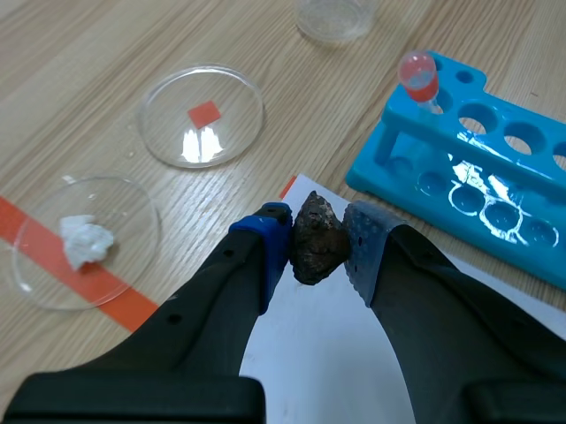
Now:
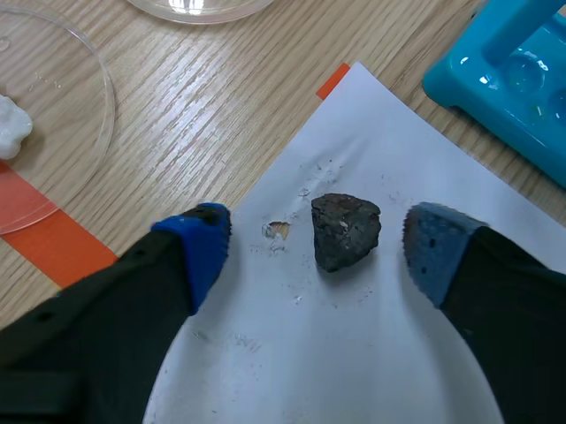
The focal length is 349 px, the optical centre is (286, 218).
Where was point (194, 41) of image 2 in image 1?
[202, 176]
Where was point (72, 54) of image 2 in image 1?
[132, 195]
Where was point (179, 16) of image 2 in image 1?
[193, 164]
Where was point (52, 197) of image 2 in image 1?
[125, 280]
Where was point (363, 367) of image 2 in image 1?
[327, 364]
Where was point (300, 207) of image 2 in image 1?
hidden
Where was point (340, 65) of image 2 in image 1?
[292, 177]
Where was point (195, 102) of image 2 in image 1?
[206, 212]
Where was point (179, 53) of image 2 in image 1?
[194, 185]
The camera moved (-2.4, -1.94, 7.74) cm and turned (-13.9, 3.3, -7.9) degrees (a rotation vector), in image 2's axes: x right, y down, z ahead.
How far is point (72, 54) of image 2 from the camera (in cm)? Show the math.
Match in image 1: (132, 195)
Lens distortion: small
Corrected for the turn = (132, 195) rotated by (13.9, -3.3, 7.9) degrees = (109, 80)
Disparity in x = 109 - 72 = 37 px
Pixels from centre = 109 - 286 = -177 px
Depth = (focal length · move right - pixels from centre · move ahead) / disparity = (349 · (-2.4) - (-177) · 7.74) / 37 = (-837.6 - (-1369.98)) / 37 = 532.38 / 37 = 14.4 cm
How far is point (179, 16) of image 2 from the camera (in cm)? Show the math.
Match in image 1: (193, 164)
Lens distortion: small
Corrected for the turn = (193, 164) rotated by (13.9, -3.3, 7.9) degrees = (178, 55)
Disparity in y = 55 - 16 = 39 px
Pixels from centre = 55 - 218 = -163 px
Depth = (focal length · move down - pixels from centre · move ahead) / disparity = (349 · (-1.94) - (-163) · 7.74) / 39 = (-677.06 - (-1261.62)) / 39 = 584.56 / 39 = 15.0 cm
